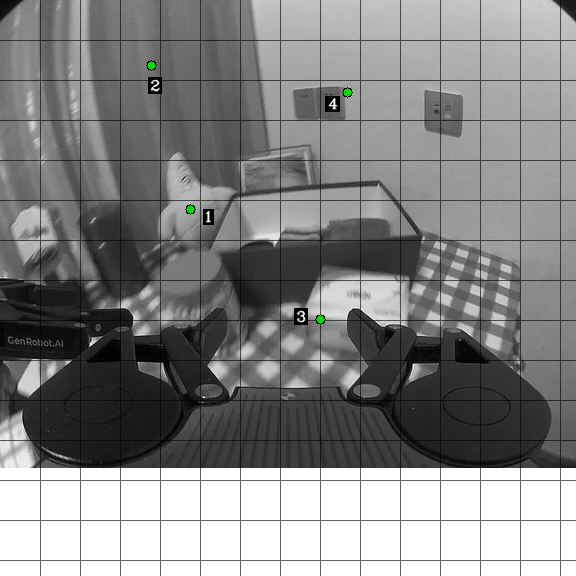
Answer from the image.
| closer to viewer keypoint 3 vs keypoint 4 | keypoint 3 |
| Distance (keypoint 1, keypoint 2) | 392 millimetres |
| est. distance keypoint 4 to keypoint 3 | 542 millimetres |
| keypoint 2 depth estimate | 491 millimetres |
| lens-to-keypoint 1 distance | 580 millimetres |
